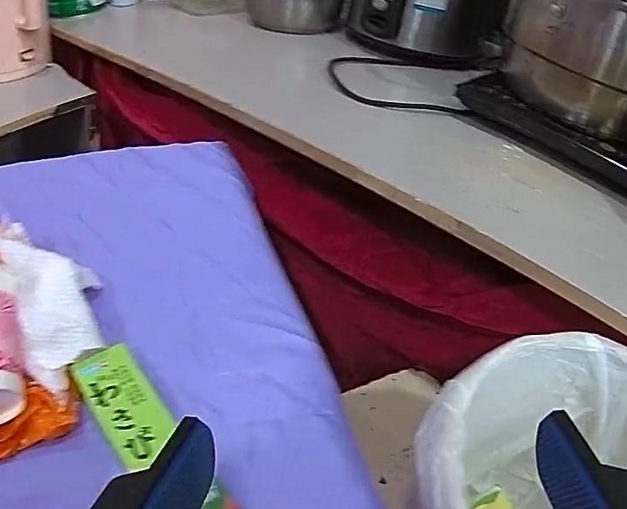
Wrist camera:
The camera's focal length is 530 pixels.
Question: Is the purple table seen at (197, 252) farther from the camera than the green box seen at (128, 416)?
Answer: Yep

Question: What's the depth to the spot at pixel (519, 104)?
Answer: 60.4 centimeters

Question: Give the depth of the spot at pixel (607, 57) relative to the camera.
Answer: 49.4 centimeters

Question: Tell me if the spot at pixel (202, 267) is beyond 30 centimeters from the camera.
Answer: Yep

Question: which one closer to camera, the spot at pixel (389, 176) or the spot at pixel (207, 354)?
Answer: The spot at pixel (207, 354)

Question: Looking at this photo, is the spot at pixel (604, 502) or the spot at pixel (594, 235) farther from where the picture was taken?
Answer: The spot at pixel (594, 235)

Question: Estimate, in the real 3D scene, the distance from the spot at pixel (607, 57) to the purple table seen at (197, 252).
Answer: 47.2 centimeters

